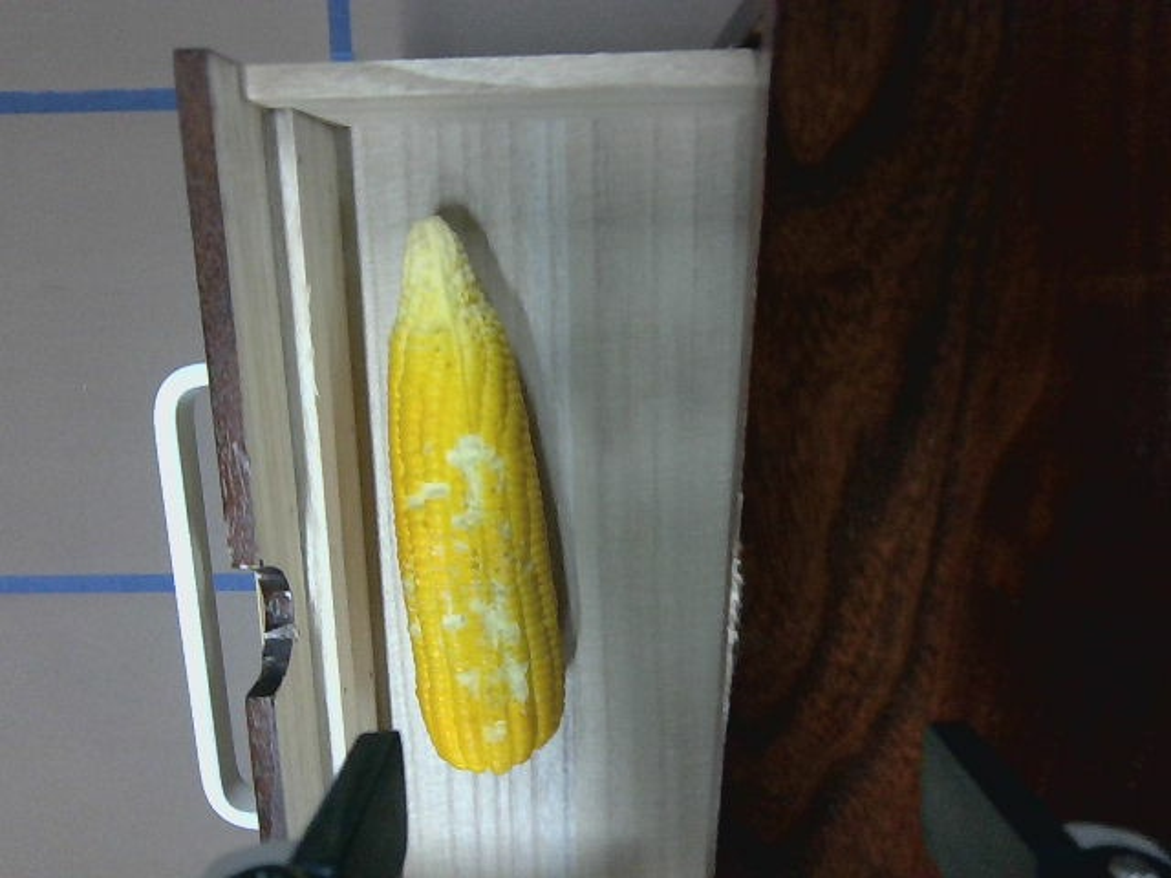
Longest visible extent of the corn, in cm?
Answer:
17.1
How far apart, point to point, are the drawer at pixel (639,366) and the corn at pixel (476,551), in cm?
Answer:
8.6
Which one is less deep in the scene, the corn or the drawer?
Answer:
corn
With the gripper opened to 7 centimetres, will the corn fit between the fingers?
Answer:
Yes.
